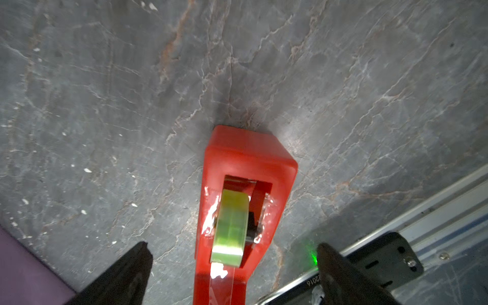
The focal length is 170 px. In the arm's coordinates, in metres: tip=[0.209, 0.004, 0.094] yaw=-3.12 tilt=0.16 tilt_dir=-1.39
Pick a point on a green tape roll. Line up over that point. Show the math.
Green tape roll: pixel (231, 229)
Going straight down, the gripper lands at: (232, 229)
Offset right in the image ≈ -0.001 m
Offset up in the image ≈ -0.001 m
Image right, in the arm's axes = (cos(yaw), sin(yaw)) = (cos(-3.12), sin(-3.12)) = (-1.000, -0.022)
Image up, in the arm's axes = (-sin(yaw), cos(yaw)) = (0.022, -1.000)
Move = offset right · image right + offset up · image up = -0.001 · (-1.000, -0.022) + (-0.001) · (0.022, -1.000) = (0.001, 0.001) m
Goal = tip + move = (0.209, 0.004) + (0.001, 0.001) = (0.210, 0.005) m
Distance to move = √(0.001² + 0.001²) = 0.001 m
Lined up before the move (within 0.02 m)? 0.001 < 0.02, so yes
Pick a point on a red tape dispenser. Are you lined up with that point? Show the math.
Red tape dispenser: pixel (249, 166)
Going straight down, the gripper lands at: (232, 229)
Offset right in the image ≈ 0.011 m
Offset up in the image ≈ 0.038 m
Image right, in the arm's axes = (cos(yaw), sin(yaw)) = (cos(-3.12), sin(-3.12)) = (-1.000, -0.022)
Image up, in the arm's axes = (-sin(yaw), cos(yaw)) = (0.022, -1.000)
Move = offset right · image right + offset up · image up = 0.011 · (-1.000, -0.022) + 0.038 · (0.022, -1.000) = (-0.010, -0.038) m
Goal = tip + move = (0.209, 0.004) + (-0.010, -0.038) = (0.199, -0.034) m
Distance to move = √((-0.010)² + (-0.038)²) = 0.039 m
Lined up (within 0.02 m)? 0.039 ≥ 0.02, so no
